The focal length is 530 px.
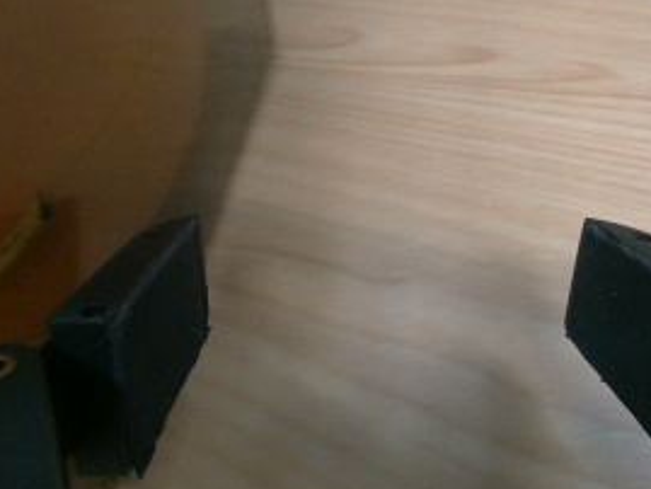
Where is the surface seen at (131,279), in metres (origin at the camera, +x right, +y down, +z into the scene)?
(-0.028, 0.005, 0.076)

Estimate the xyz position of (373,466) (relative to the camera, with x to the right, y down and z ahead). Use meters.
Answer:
(0.010, 0.047, 0.113)

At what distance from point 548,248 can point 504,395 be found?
0.041m

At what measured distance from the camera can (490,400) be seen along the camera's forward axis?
116 millimetres

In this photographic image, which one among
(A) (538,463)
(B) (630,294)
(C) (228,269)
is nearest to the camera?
(B) (630,294)

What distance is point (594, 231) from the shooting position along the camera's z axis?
3.53 inches

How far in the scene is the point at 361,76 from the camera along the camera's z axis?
0.594 feet

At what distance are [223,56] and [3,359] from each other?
0.519ft

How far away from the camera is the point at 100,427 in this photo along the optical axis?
0.069 meters

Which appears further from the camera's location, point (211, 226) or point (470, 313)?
point (211, 226)

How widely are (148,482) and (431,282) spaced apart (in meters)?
0.080

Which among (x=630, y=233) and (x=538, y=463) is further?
(x=538, y=463)

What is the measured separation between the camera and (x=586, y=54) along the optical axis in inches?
6.77

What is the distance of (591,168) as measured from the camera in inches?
5.78

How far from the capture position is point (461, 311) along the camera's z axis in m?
0.129

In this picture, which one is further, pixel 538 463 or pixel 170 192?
pixel 170 192

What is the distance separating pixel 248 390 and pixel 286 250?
39 millimetres

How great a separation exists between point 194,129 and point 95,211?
0.042m

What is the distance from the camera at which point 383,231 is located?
0.475 feet

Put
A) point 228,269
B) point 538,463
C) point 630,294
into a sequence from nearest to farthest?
point 630,294 → point 538,463 → point 228,269

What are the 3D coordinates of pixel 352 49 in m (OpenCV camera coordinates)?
(0.010, -0.071, 0.190)

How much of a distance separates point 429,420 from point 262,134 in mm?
103

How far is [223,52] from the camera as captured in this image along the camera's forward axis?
200 millimetres
